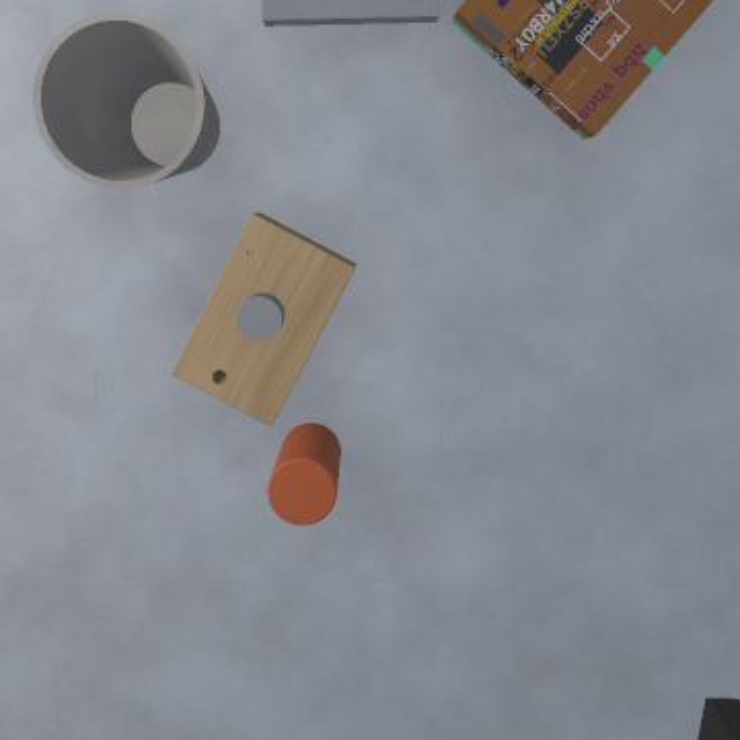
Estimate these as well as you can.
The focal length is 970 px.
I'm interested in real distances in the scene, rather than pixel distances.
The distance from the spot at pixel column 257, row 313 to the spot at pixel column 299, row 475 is 76 mm.
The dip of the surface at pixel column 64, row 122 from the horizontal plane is 85°.
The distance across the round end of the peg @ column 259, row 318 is 21 mm.
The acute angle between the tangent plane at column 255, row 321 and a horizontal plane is 0°.
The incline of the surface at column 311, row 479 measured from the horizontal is 0°.
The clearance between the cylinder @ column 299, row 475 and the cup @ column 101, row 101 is 132 mm.
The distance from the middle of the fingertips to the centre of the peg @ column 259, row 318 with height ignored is 39 mm.
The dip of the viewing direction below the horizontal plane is 81°.
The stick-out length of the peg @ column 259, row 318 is 18 mm.
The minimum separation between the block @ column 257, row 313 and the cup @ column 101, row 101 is 33 mm.
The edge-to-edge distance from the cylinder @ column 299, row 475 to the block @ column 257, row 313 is 12 mm.
